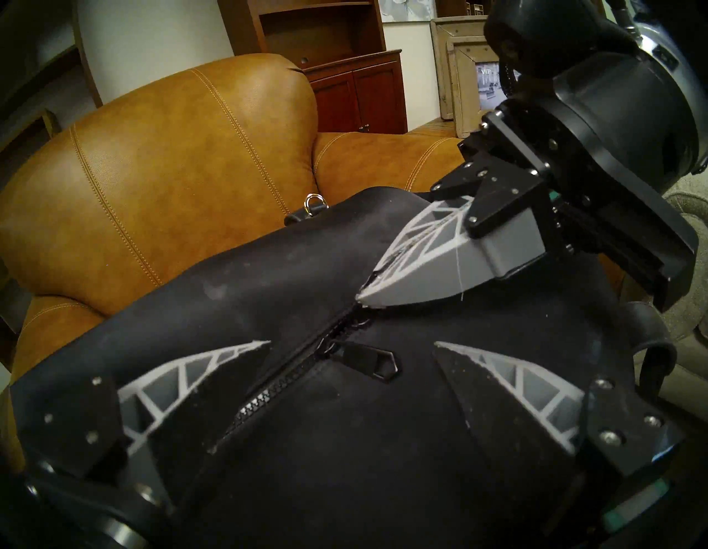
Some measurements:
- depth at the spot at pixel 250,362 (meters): 0.100
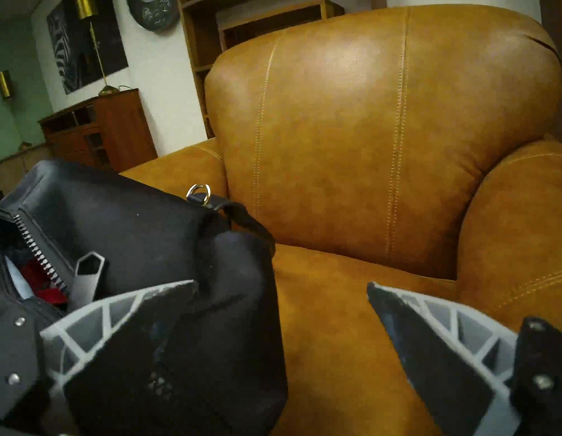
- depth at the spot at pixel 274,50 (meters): 0.573
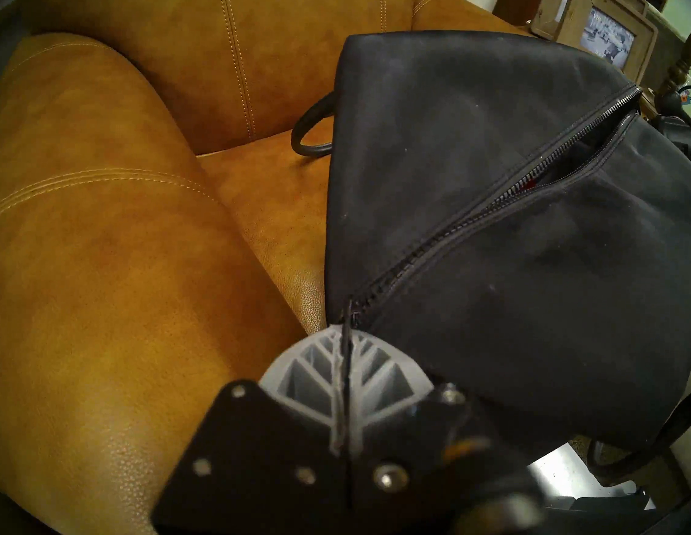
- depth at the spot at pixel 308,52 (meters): 0.421
